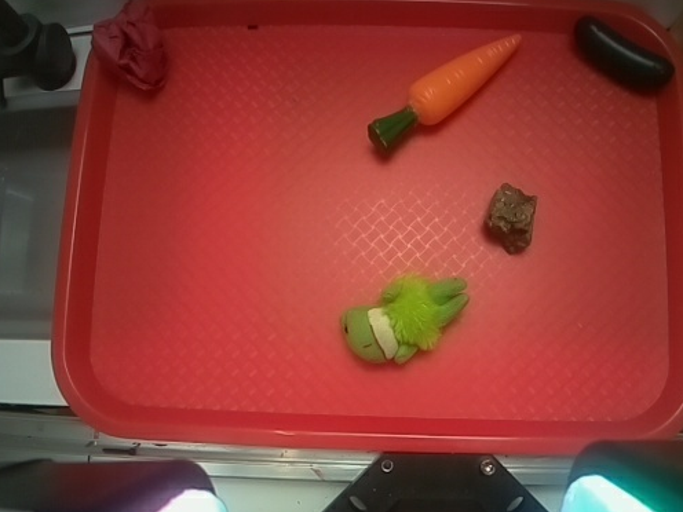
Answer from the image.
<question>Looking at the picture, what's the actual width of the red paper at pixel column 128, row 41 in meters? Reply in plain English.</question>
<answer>The real-world width of the red paper at pixel column 128, row 41 is close to 0.040m.</answer>
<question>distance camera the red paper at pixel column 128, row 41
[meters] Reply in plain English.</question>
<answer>The camera sees the red paper at pixel column 128, row 41 at a depth of 0.279m.</answer>
